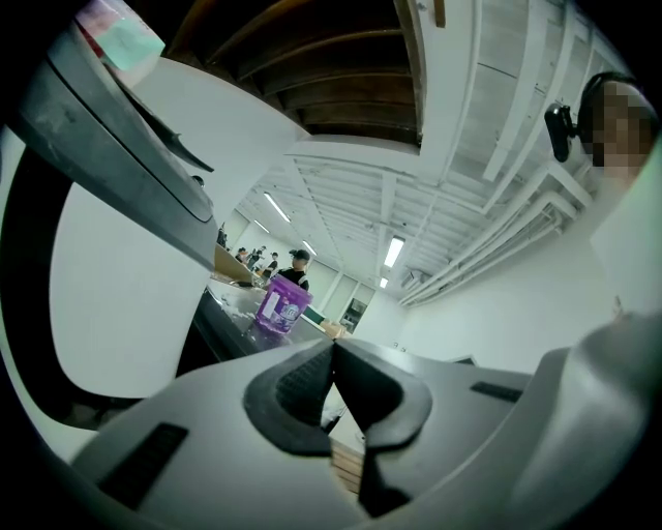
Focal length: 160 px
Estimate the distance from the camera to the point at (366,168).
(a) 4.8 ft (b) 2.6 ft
(a) 4.8 ft
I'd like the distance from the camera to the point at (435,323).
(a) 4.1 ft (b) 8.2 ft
(b) 8.2 ft
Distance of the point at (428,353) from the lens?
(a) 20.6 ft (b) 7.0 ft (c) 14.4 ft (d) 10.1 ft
(b) 7.0 ft
